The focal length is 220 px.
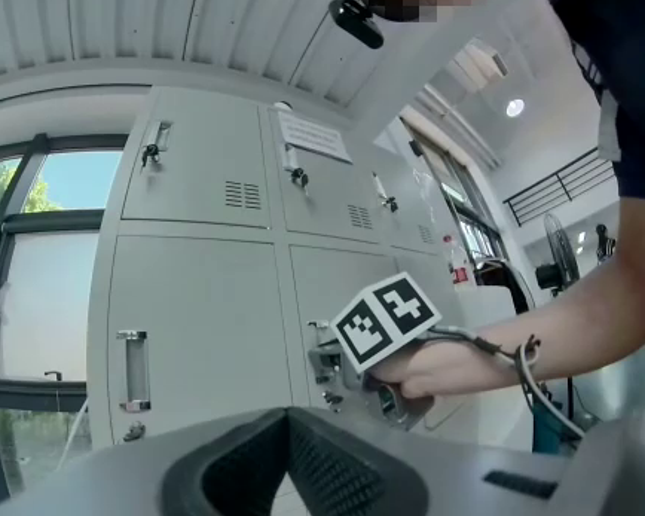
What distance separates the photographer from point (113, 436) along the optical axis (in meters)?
0.14

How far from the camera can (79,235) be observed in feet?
2.41

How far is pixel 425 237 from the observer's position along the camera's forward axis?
28.18 inches

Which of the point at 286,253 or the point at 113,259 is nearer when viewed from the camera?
the point at 113,259

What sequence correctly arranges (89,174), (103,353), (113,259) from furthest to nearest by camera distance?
(89,174)
(113,259)
(103,353)

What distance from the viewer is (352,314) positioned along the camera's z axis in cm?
22.1

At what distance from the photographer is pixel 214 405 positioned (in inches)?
9.20

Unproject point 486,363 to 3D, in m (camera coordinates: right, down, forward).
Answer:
(0.154, 0.088, 0.172)

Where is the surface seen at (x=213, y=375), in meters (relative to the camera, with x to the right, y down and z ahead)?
(-0.146, 0.157, 0.251)

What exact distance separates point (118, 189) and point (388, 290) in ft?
1.43

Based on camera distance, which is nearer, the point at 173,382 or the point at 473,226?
the point at 173,382

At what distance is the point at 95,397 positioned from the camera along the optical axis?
6.08 inches

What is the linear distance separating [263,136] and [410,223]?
1.583ft

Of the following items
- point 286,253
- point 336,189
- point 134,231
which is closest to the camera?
point 134,231

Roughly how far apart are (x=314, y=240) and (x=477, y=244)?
384.4 centimetres

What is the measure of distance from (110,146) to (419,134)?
4.92 meters

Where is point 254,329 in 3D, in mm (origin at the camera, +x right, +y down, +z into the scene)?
(-100, 106, 312)

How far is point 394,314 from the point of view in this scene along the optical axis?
20.1 centimetres

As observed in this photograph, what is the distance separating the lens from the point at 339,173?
605 millimetres

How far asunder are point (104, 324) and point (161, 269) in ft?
0.37

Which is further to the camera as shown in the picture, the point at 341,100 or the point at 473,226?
the point at 473,226

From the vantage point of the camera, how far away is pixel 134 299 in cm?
23.7

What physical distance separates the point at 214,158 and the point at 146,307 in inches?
12.66
